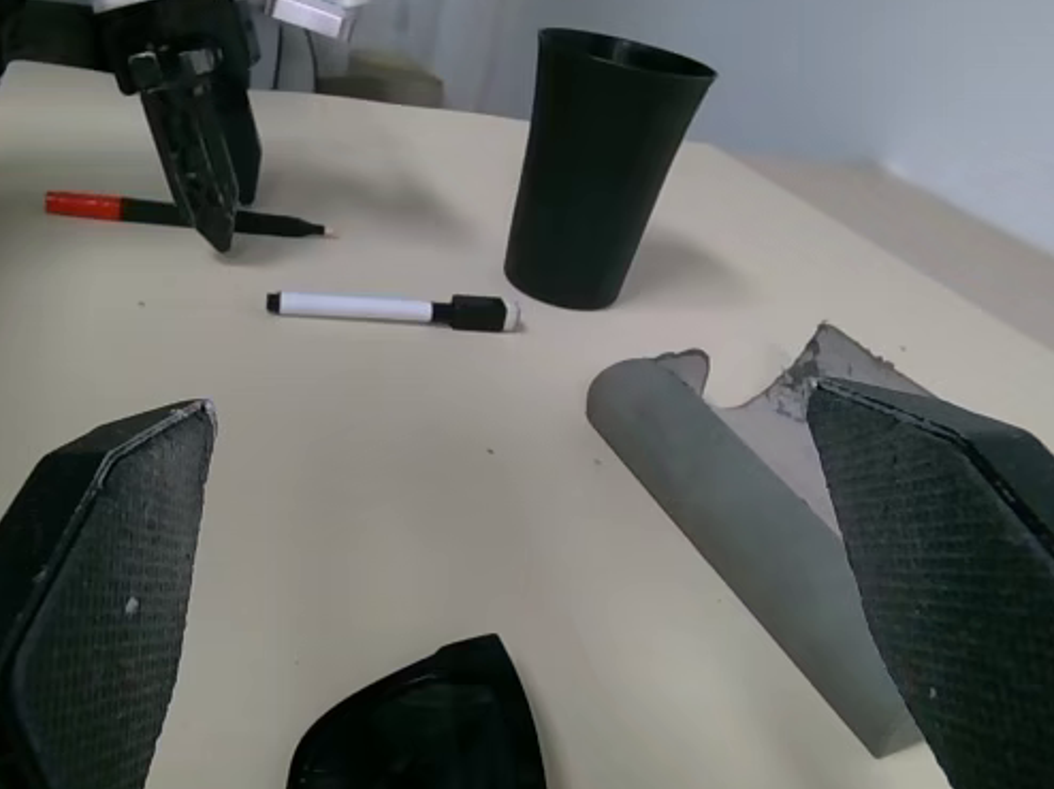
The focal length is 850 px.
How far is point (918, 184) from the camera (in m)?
0.769
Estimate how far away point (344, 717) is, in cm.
18.2
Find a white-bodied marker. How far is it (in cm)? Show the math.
Location: (466, 312)
Edge pixels: (267, 299), (518, 316)
Size in pixels = sqrt((518 - 267)^2 + (316 - 299)^2) = 252 px
Physical size ≈ 11.1 cm
Distance = focal length * physical size / size in pixels = 850 * 11.1 / 252 = 37.4 cm
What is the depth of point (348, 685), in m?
0.207
